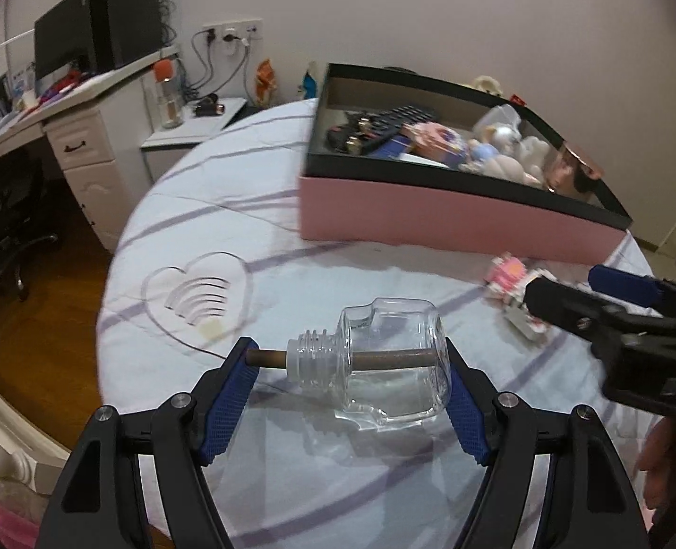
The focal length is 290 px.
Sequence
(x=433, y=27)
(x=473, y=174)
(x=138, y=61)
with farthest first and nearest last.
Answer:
1. (x=433, y=27)
2. (x=138, y=61)
3. (x=473, y=174)

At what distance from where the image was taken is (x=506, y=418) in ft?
0.21

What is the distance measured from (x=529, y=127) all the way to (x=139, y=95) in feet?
3.56

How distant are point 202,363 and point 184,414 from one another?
6.1 centimetres

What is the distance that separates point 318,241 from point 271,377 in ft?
0.29

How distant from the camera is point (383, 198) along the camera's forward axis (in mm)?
155

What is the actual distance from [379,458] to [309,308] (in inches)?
3.18

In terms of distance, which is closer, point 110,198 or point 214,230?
point 214,230

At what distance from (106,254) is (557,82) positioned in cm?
218.5

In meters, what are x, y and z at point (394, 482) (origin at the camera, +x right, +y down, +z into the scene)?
(0.023, 0.087, 0.098)

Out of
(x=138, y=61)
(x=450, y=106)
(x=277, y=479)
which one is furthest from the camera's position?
(x=138, y=61)

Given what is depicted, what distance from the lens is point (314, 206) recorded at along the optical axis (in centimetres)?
16.0

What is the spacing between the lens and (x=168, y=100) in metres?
0.74

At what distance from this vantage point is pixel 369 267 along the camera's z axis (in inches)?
6.62

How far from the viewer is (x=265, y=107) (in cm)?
94.8

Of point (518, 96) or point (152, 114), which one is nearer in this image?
point (152, 114)

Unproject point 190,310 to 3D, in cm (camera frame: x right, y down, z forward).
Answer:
(-7.7, 1.9, 13.8)

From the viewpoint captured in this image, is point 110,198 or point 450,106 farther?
point 110,198

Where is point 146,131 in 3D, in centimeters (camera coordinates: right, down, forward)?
(-68.6, -50.3, 78.1)

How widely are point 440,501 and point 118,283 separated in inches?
8.17

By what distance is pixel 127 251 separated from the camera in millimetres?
157

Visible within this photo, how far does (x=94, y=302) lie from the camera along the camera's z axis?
86.9cm

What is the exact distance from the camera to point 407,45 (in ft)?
2.69
